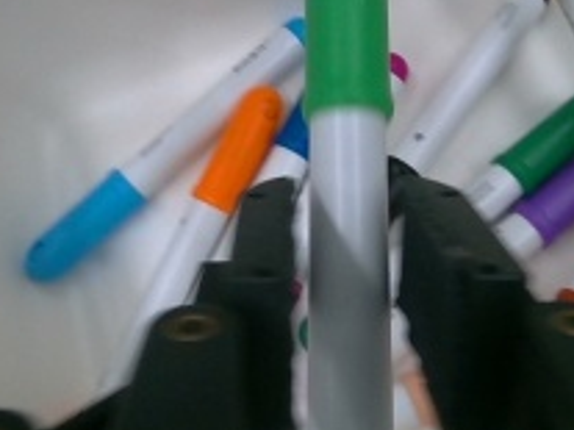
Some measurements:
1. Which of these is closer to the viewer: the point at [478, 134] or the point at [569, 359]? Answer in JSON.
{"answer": "point at [569, 359]"}
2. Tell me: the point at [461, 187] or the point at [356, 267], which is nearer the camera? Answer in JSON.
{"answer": "point at [356, 267]"}
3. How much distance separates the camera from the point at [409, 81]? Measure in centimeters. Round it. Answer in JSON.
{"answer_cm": 23}
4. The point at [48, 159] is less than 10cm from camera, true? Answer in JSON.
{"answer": false}
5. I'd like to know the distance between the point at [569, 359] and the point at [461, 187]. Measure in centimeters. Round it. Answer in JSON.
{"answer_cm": 16}
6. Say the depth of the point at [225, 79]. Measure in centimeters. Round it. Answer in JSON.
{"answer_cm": 22}
